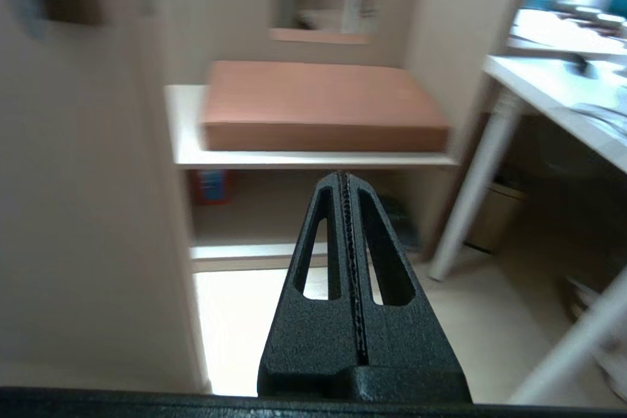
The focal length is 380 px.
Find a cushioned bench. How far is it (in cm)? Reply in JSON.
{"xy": [320, 104], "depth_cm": 106.6}
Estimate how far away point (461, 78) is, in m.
1.010
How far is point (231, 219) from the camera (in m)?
1.335
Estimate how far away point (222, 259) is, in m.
1.217
